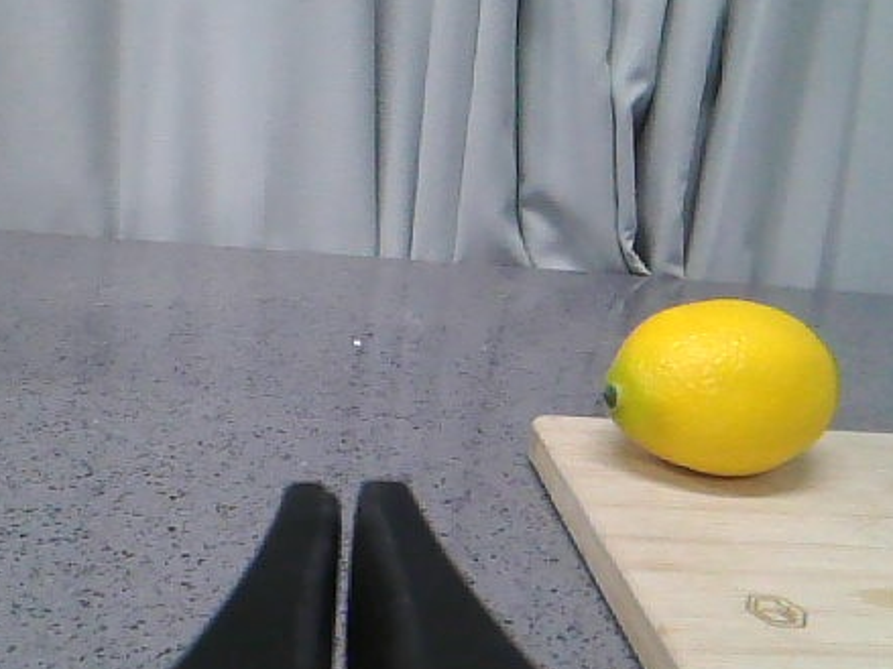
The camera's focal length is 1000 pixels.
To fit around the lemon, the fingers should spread 0.079 m.
